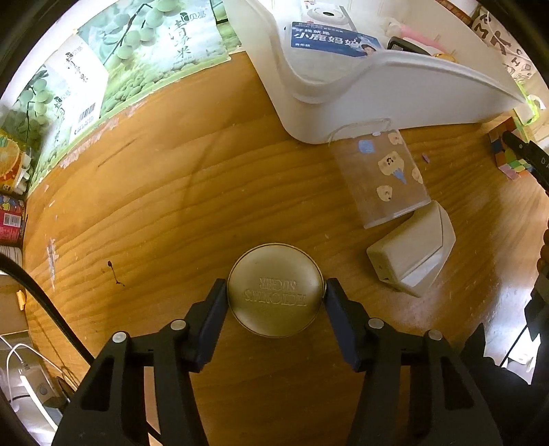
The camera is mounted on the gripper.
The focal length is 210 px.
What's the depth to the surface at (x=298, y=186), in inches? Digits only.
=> 5.1
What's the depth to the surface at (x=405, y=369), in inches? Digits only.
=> 4.5
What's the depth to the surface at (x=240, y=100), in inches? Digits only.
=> 5.5
